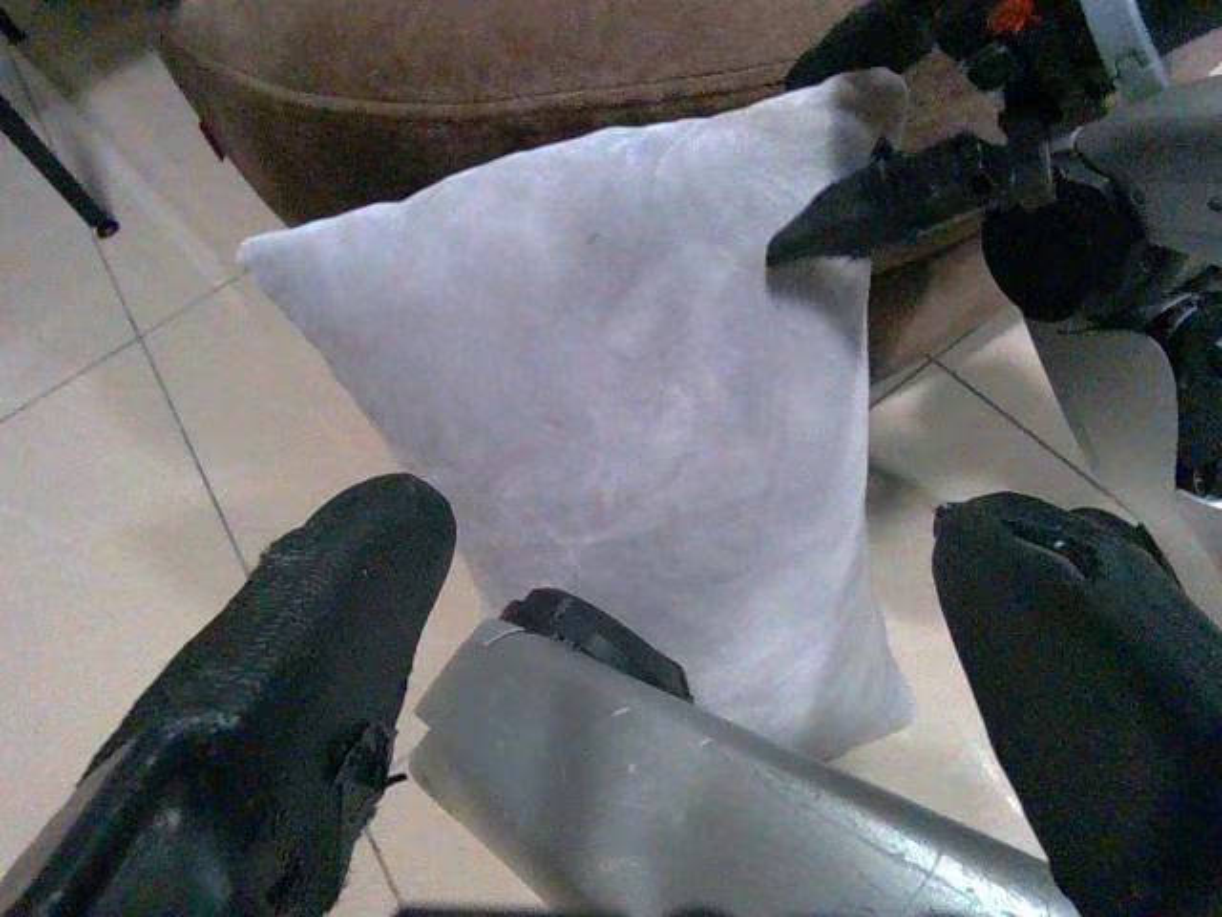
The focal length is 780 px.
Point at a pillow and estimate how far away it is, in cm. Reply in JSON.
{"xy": [569, 342], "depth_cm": 31.1}
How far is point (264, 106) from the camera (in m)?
0.389
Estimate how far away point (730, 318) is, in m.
0.309
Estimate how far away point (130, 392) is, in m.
0.764
